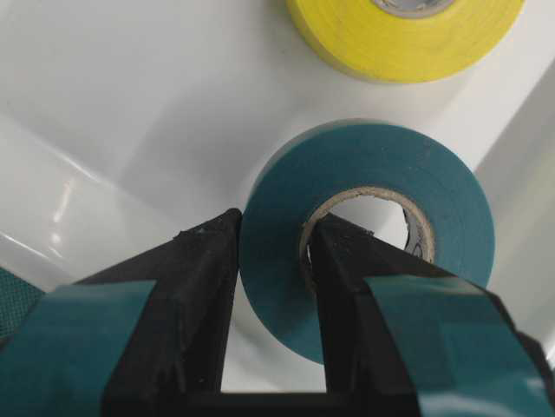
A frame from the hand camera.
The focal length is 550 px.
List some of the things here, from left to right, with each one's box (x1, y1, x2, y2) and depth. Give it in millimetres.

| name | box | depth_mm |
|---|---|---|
| white plastic tray | [0, 0, 555, 391] | 181 |
| yellow tape roll | [287, 0, 524, 83] | 165 |

